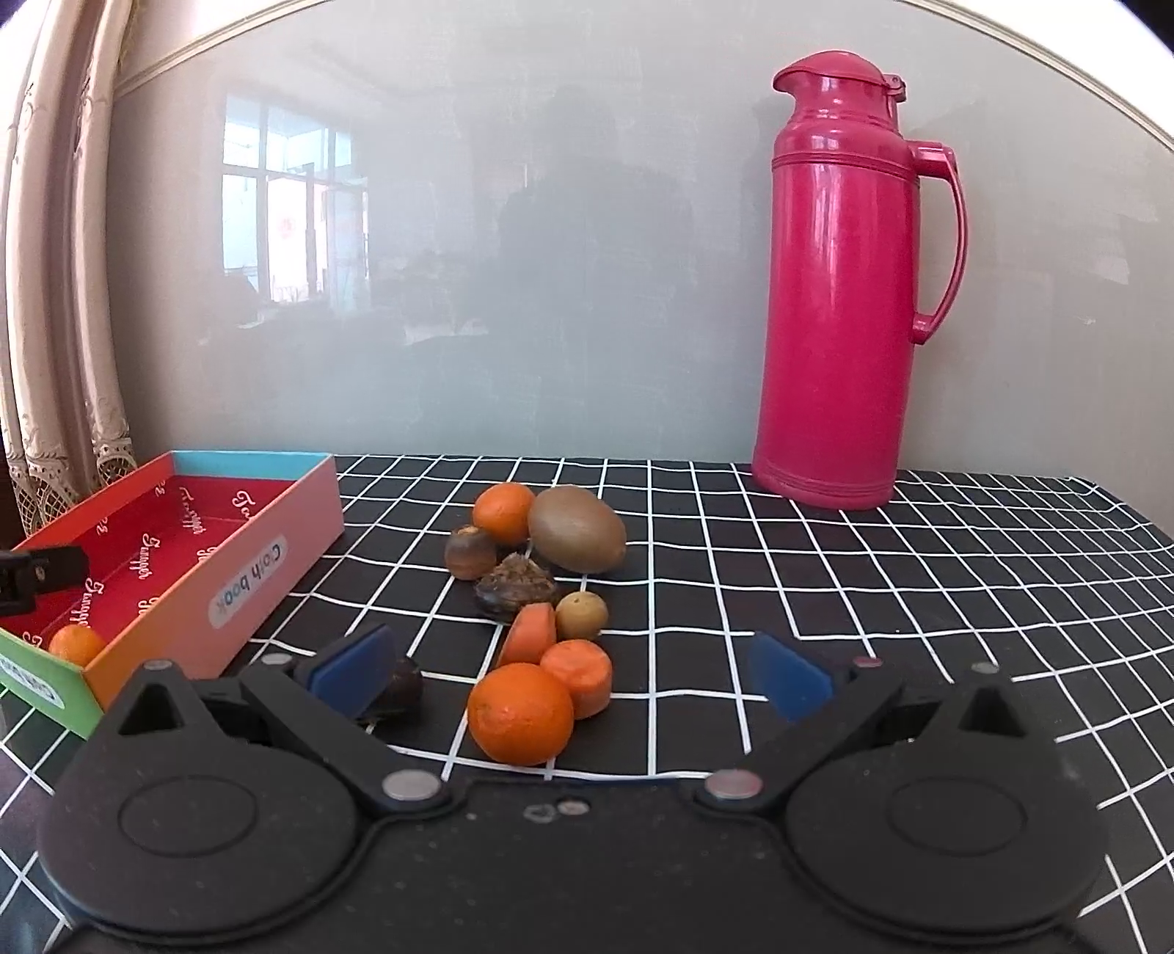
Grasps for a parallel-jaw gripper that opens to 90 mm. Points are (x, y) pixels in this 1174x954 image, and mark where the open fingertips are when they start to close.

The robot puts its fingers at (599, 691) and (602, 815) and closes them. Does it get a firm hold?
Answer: No

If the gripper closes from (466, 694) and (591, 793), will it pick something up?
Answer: Yes

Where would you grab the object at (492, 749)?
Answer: [[459, 726], [590, 747]]

